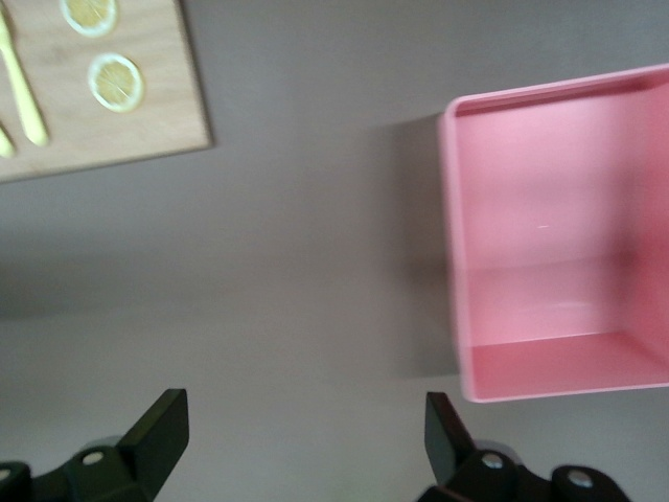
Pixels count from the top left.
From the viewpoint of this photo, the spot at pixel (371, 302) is 52.5 cm away.
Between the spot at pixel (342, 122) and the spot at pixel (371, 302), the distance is 22.6 cm.
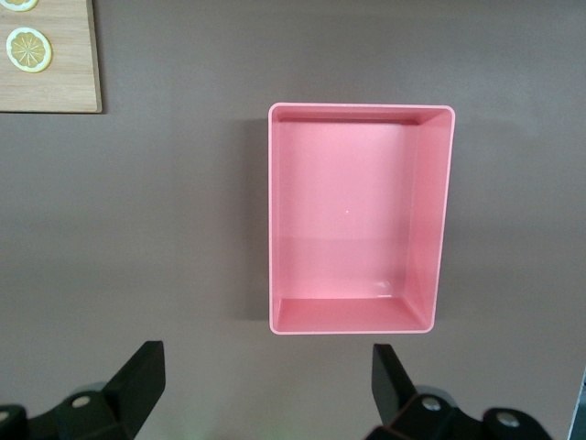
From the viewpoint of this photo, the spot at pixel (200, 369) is 63.2 cm away.
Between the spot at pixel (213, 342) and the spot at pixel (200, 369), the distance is 6.0 cm.
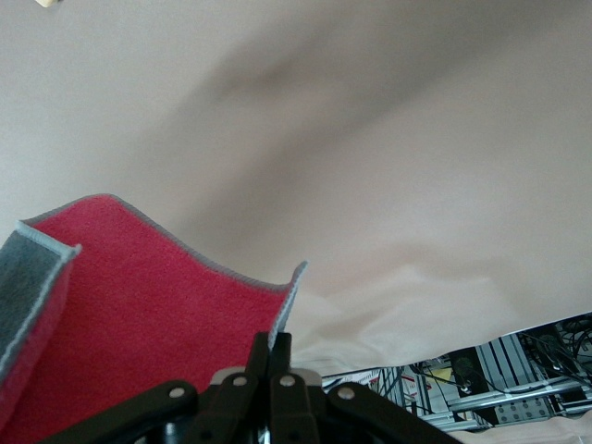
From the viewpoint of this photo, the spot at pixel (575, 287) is 59.9 cm away.
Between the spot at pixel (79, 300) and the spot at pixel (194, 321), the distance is 6.7 cm.
